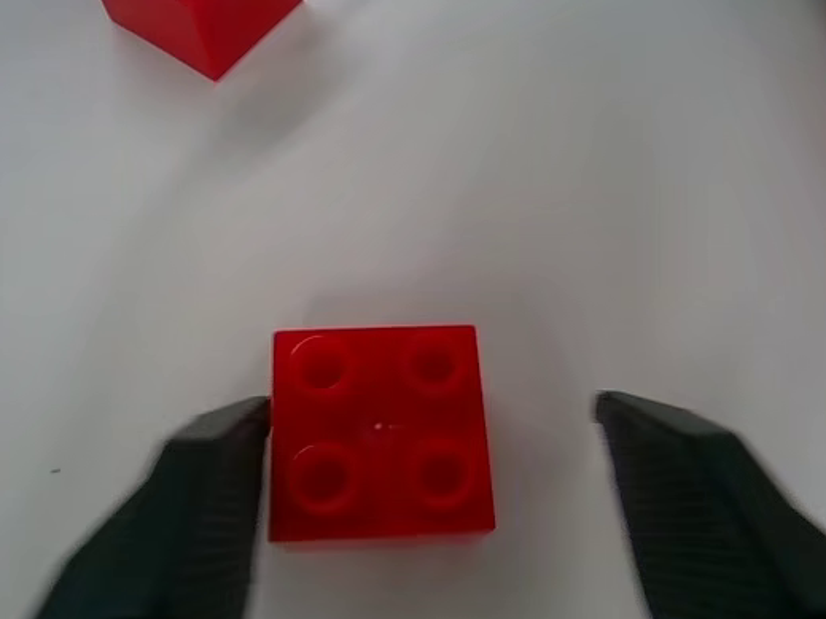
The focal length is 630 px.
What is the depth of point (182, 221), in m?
0.123
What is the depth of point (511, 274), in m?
0.121
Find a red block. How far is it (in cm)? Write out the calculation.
Location: (376, 433)
Edges: (271, 437), (486, 430)
Size in the image = sqrt((486 - 271)^2 + (437 - 430)^2) = 215 px
True size: about 3.1 cm
Distance = focal length * true size / size in the image = 630 * 3.1 / 215 = 9.1 cm
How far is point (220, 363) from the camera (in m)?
0.111
